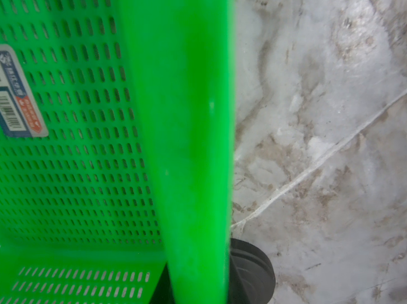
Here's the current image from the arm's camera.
- For the TCP to reach the sticker near (6,90), what translation is needed in the TCP frame? Answer in meters. Roughly is fine.
- Roughly 0.12 metres to the left, 0.07 metres up and 0.06 metres forward.
